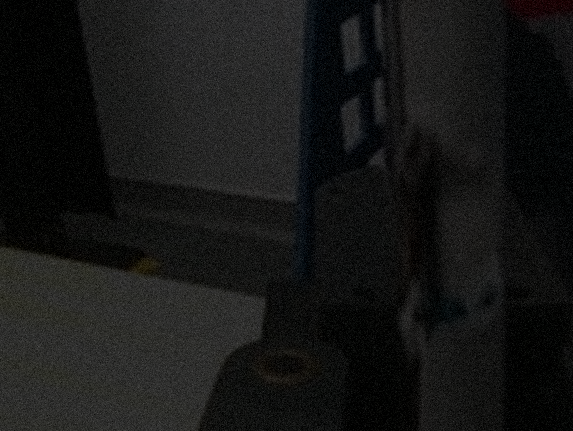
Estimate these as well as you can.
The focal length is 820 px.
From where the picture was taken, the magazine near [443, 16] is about 56 mm away.
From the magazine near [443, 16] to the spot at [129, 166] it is 1958 mm.
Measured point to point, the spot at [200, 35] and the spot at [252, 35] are 127 mm apart.
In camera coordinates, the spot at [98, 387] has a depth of 432 mm.
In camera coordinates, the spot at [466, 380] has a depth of 62 mm.
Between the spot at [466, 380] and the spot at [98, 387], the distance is 394 mm.
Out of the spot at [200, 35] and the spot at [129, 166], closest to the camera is the spot at [200, 35].
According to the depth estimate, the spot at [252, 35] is 1632 mm from the camera.
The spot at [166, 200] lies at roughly 1940 mm from the camera.
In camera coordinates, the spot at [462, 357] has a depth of 62 mm.
